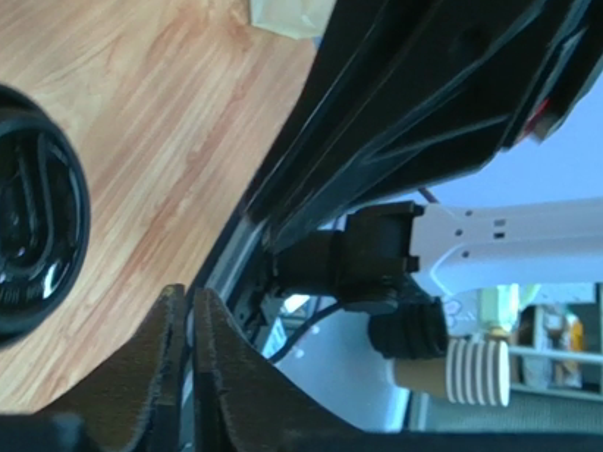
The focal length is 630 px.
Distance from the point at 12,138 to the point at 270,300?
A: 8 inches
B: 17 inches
B

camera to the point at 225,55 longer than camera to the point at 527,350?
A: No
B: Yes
A

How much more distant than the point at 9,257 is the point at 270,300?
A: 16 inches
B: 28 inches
A

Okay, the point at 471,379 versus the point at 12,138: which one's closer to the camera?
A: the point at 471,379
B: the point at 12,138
B

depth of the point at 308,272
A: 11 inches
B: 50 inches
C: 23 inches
C

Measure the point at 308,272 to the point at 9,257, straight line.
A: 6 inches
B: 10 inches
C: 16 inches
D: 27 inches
C

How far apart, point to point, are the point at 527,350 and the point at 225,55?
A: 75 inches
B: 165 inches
B

